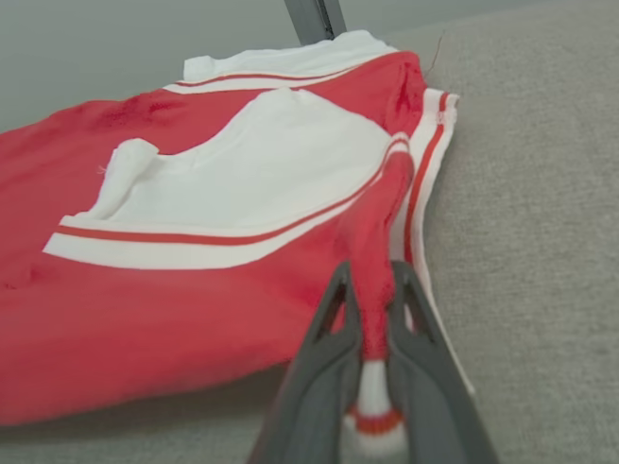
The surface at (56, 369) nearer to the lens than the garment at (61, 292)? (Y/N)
Y
